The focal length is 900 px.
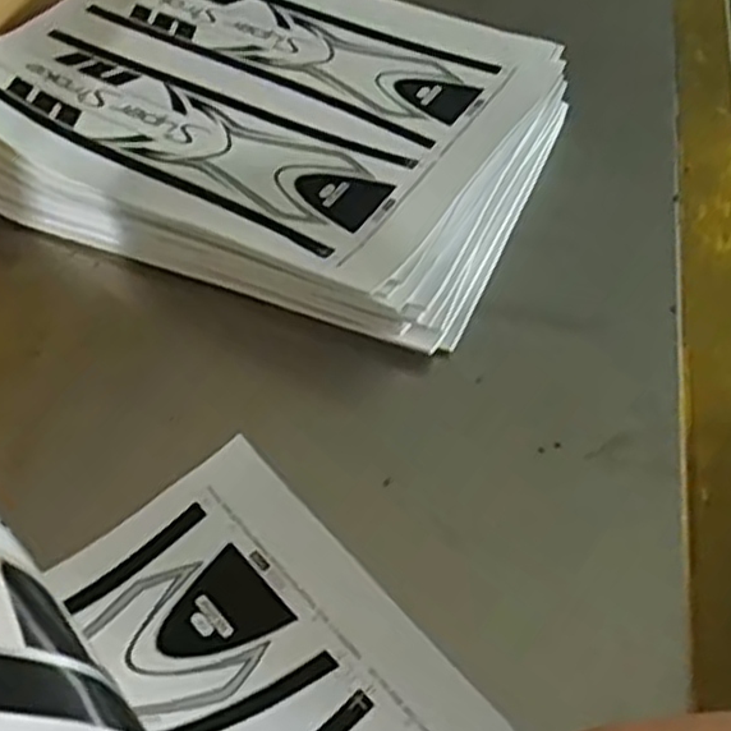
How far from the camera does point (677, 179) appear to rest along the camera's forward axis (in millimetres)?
548

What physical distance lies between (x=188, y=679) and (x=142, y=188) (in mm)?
255

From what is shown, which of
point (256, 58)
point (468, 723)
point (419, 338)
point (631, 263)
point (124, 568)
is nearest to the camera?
point (468, 723)

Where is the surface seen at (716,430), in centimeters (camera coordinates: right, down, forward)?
(16.8, 3.1, 42.9)

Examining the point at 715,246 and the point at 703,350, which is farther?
the point at 715,246

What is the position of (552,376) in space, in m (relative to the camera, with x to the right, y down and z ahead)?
(0.092, 0.005, 0.441)

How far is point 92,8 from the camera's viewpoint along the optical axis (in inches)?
23.21

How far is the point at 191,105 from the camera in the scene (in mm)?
528

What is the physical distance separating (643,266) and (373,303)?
0.555 feet

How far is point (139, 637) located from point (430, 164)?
0.293 meters

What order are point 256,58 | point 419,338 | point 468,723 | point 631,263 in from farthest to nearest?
point 256,58 > point 631,263 > point 419,338 > point 468,723

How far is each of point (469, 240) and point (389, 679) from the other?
242 millimetres

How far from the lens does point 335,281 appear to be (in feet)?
1.430

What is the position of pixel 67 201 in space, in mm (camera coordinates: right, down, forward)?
(-166, -91, 495)

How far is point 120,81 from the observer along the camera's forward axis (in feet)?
1.791

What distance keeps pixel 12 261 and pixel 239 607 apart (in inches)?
9.76

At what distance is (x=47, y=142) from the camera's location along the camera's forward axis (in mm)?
500

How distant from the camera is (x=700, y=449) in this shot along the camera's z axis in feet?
1.376

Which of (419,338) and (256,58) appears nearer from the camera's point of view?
(419,338)

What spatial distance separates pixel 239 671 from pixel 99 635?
0.057 meters

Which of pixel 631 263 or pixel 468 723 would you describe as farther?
pixel 631 263

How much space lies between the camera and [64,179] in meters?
0.487

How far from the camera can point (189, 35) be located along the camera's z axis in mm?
577
